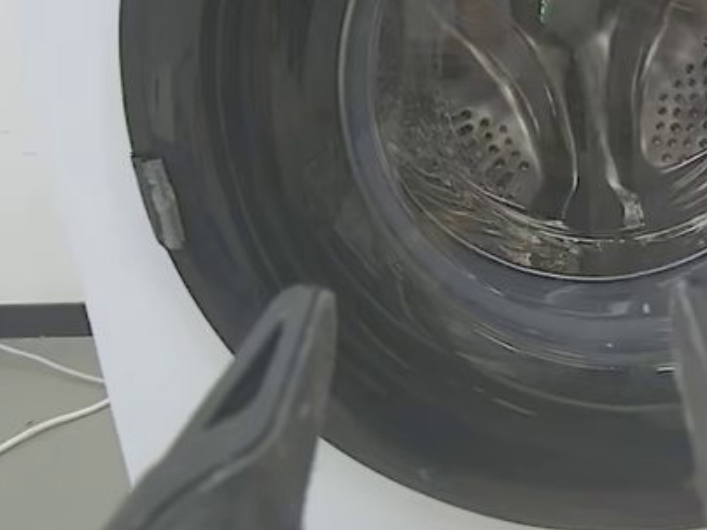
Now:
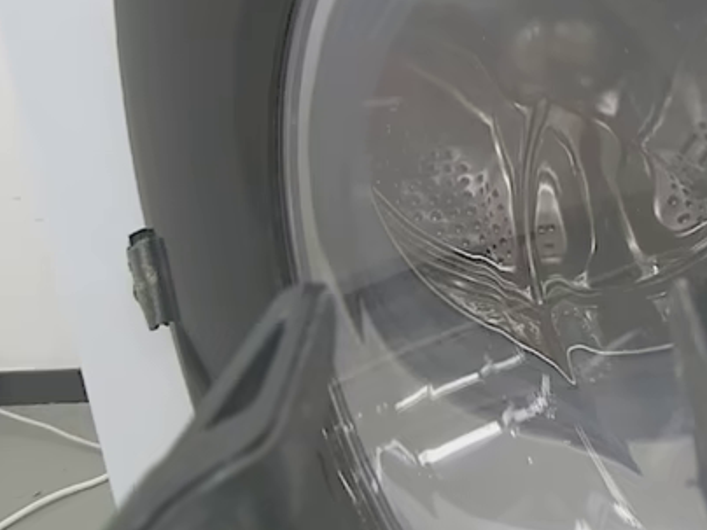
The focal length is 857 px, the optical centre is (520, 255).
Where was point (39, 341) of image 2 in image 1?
[33, 274]
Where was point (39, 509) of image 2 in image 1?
[32, 438]
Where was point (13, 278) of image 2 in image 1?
[3, 213]
